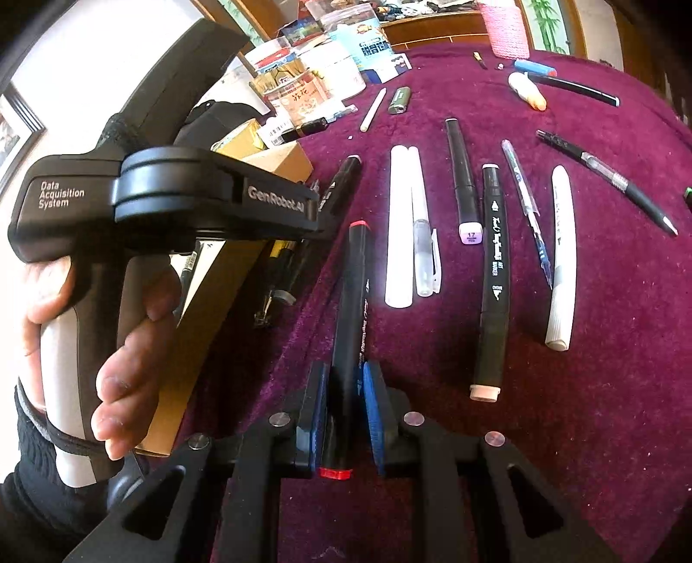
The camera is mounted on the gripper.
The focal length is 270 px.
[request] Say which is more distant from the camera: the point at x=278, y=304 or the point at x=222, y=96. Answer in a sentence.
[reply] The point at x=222, y=96 is farther.
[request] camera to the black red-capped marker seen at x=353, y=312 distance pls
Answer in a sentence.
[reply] I'd say 13.5cm.
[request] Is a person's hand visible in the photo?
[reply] Yes, a hand is holding a grip on the left side.
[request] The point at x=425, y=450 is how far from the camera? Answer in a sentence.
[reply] Its depth is about 6.5cm.
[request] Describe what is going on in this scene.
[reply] A hand-held gripper has its jaws around a black marker with red ends. Several other pens and markers are spread out nearby, with a cardboard box on the left. Various containers and packages are gathered in the background.
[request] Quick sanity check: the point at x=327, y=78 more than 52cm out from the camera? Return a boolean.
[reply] false
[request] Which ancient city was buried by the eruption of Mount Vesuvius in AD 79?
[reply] The Roman city of Pompeii was buried by the eruption.
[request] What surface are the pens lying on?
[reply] A dark purple or maroon cloth.
